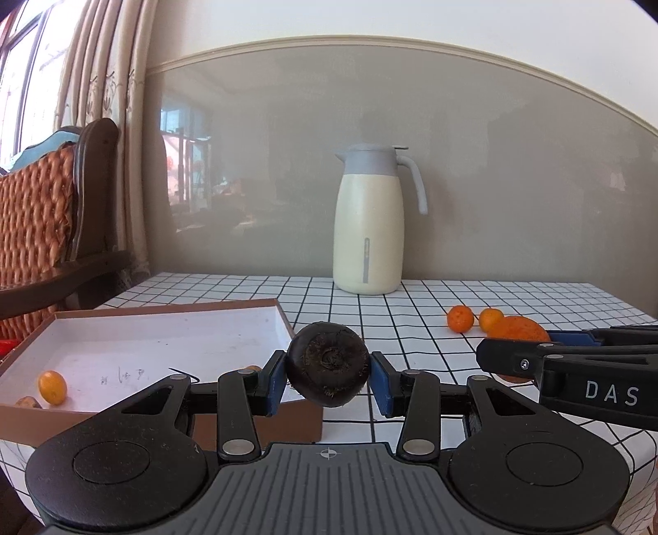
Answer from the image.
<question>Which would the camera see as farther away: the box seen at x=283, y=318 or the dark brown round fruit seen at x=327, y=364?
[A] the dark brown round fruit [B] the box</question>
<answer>[B] the box</answer>
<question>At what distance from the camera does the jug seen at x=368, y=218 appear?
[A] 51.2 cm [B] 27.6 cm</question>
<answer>[A] 51.2 cm</answer>
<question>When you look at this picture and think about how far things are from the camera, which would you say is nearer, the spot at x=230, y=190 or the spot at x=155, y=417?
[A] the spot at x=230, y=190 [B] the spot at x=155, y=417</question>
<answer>[B] the spot at x=155, y=417</answer>
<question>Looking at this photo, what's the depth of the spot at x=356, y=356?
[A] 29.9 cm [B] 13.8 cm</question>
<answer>[B] 13.8 cm</answer>
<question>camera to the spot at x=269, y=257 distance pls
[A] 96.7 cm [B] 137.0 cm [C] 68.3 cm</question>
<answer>[C] 68.3 cm</answer>
